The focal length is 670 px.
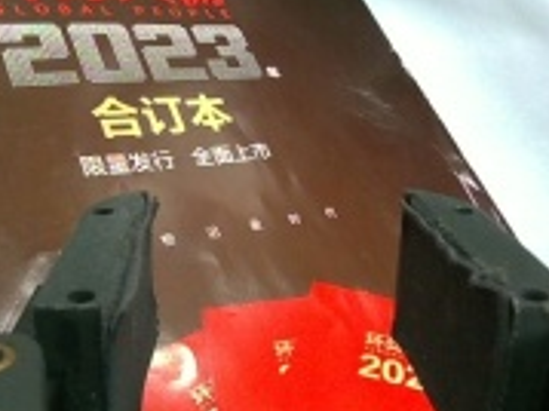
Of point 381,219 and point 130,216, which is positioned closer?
point 130,216

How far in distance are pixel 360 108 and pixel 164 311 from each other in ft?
0.352

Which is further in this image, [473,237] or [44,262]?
[44,262]

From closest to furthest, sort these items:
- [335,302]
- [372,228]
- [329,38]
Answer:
[335,302]
[372,228]
[329,38]

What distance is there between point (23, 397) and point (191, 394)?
84mm

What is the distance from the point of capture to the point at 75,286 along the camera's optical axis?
74 mm

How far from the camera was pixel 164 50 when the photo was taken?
0.646ft

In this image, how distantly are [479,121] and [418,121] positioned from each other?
0.033m

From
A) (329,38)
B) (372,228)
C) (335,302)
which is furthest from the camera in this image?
(329,38)

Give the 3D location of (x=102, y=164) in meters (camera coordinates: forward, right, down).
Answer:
(0.165, -0.043, -0.010)

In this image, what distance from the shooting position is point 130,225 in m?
0.091

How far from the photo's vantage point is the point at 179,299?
154 mm

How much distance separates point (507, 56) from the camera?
0.963 ft

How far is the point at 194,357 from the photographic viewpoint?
0.485 feet

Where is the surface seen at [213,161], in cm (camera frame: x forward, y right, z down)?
(18.2, -1.7, -1.2)

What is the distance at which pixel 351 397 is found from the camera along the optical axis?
16.0 centimetres

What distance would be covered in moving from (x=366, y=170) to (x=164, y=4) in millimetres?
82

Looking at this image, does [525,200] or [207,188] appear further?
[525,200]

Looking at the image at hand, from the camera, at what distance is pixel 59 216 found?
0.151 m

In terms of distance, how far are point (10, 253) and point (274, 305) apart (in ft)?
0.209

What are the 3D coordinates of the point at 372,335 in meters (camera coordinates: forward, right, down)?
(0.173, 0.025, 0.033)

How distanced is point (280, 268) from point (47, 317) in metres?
0.106

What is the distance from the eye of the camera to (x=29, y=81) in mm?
168
